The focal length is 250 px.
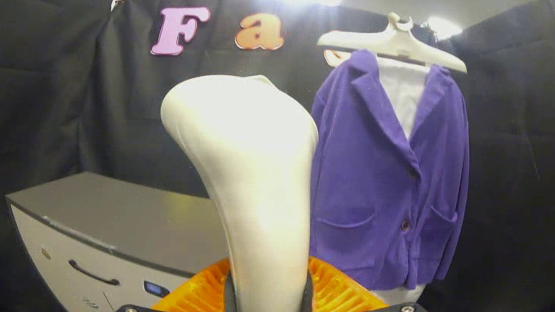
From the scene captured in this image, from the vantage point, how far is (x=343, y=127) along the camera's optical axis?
0.421 metres

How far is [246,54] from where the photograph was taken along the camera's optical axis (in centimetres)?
101.3

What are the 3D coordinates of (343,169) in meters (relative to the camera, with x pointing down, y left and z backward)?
(0.026, -0.113, -0.424)

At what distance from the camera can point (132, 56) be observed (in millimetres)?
927

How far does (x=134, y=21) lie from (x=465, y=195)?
1457 mm

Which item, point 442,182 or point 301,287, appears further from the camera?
point 442,182

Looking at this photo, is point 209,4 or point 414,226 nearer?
point 414,226

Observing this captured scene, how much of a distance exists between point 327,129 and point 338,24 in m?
0.877

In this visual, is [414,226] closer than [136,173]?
Yes

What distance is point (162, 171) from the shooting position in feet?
3.264

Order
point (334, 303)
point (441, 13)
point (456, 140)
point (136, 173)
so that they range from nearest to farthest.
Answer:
point (334, 303), point (456, 140), point (136, 173), point (441, 13)

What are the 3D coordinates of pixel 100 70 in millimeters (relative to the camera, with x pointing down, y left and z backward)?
(-447, 820, -888)

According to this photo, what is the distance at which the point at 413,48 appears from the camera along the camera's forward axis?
16.85 inches

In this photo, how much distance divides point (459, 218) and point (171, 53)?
1228 millimetres

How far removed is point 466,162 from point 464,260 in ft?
1.703

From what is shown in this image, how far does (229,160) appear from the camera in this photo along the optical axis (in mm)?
111

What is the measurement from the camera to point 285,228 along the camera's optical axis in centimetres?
11.1

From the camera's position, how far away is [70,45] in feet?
2.524

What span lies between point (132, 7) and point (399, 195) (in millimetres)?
1423

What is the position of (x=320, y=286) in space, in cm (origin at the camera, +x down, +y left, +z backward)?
(7.0, -2.1, -10.2)

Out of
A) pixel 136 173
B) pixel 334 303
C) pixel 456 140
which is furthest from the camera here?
pixel 136 173

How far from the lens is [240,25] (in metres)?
1.003

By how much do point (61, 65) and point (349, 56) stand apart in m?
1.189
